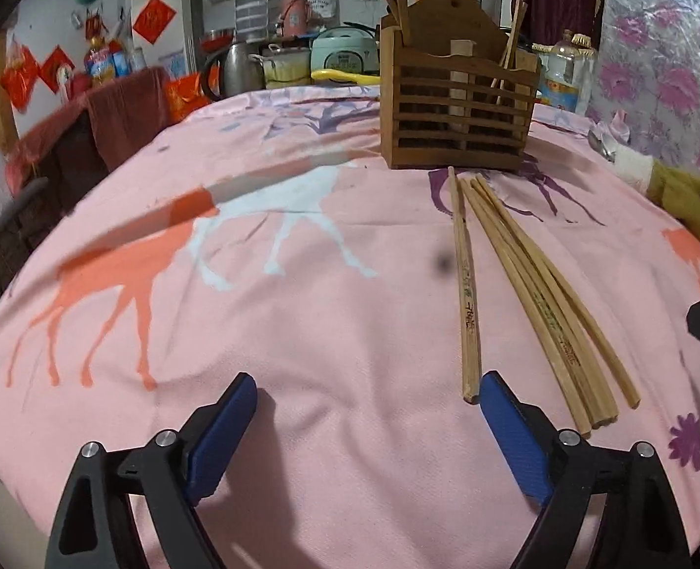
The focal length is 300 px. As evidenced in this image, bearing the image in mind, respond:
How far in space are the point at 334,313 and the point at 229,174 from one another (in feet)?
0.653

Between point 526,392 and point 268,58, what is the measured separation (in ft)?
3.401

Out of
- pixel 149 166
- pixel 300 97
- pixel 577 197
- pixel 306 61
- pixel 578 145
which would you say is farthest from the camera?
pixel 306 61

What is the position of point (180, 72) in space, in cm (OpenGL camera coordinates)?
(-129.3, 157.6, -158.2)

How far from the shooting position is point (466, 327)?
13.8 centimetres

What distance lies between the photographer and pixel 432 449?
0.321ft

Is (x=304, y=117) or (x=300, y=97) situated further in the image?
(x=300, y=97)

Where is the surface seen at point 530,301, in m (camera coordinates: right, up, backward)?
(0.097, -0.009, -0.143)

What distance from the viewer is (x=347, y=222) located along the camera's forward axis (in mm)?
202

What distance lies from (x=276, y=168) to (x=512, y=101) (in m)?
0.232

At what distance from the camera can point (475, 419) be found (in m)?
0.105

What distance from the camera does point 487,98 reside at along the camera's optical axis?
219 millimetres

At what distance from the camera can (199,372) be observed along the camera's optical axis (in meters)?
0.122

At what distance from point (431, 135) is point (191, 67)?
239.8 centimetres

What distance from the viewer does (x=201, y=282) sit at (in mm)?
166

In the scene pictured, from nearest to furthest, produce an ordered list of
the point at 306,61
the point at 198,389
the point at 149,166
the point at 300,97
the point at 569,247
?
the point at 198,389 < the point at 569,247 < the point at 149,166 < the point at 300,97 < the point at 306,61

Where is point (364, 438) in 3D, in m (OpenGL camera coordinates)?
(0.005, -0.057, -0.103)

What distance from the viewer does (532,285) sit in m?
0.152

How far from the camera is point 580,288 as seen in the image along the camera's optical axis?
0.152m

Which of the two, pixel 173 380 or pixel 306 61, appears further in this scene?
pixel 306 61

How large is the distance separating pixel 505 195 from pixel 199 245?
247 millimetres

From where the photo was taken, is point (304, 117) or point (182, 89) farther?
point (182, 89)

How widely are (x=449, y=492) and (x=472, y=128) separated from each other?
0.283 meters
